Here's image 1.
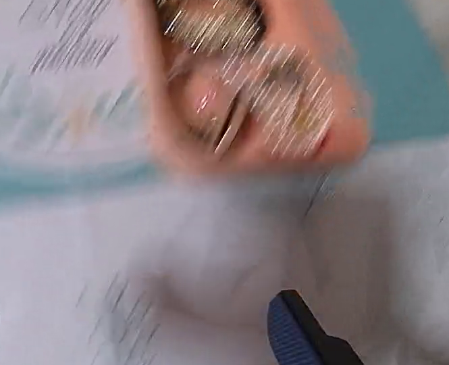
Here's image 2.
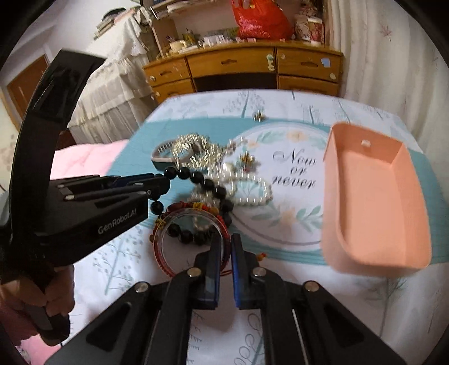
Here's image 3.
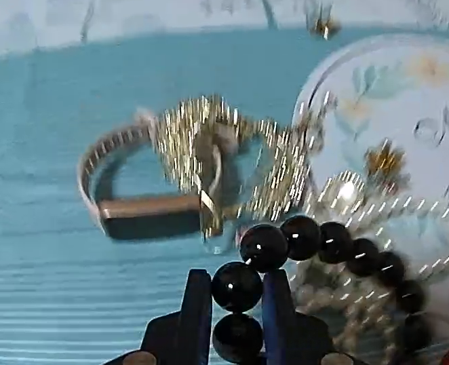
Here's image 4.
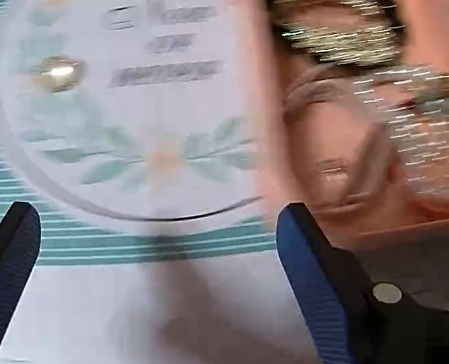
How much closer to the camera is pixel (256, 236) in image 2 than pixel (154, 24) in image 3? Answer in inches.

4.0 inches

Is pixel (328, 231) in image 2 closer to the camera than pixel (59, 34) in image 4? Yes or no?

yes

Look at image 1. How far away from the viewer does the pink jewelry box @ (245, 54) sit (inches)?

10.7 inches

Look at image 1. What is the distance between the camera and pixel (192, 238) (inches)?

9.4 inches

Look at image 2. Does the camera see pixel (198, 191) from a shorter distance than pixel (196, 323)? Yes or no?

no

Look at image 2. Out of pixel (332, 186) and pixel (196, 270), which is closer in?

pixel (196, 270)

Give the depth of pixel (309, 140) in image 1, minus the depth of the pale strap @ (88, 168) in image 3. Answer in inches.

3.5 inches

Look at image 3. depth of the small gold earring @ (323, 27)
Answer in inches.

10.3 inches

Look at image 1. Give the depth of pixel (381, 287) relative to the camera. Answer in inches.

10.8 inches

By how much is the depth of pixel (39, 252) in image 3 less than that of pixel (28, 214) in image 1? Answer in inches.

1.3 inches

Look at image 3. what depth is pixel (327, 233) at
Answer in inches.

5.9 inches

